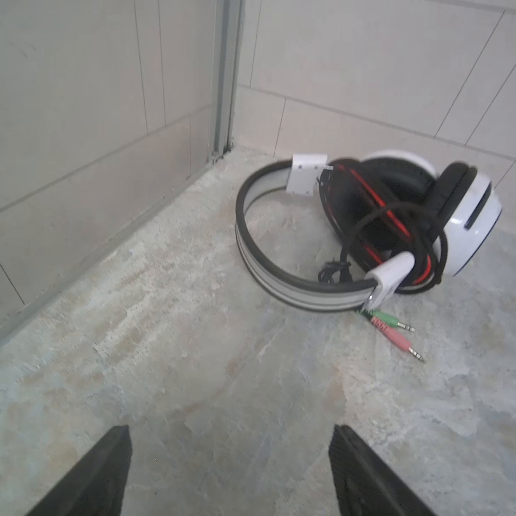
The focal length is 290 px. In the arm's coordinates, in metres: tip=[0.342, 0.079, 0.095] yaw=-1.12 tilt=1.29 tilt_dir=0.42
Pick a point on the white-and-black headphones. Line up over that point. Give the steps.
White-and-black headphones: at (465, 210)
Going straight down, the gripper lands at: (210, 506)
Offset right in the picture ≈ 0.188 m
Offset up in the picture ≈ 0.161 m
Picture right, in the arm's axes = (cos(yaw), sin(yaw)) = (cos(-1.12), sin(-1.12)) = (0.436, -0.900)
Picture up, in the arm's axes = (-sin(yaw), cos(yaw)) = (0.900, 0.436)
Move = offset right · picture right + offset up · picture up = 0.188 · (0.436, -0.900) + 0.161 · (0.900, 0.436) = (0.227, -0.099) m
Goal = tip + move = (0.342, 0.079) + (0.227, -0.099) = (0.569, -0.020) m
Length of the move = √(0.227² + (-0.099)²) = 0.248 m
Lined up to begin with (within 0.02 m)? 0.248 ≥ 0.02, so no
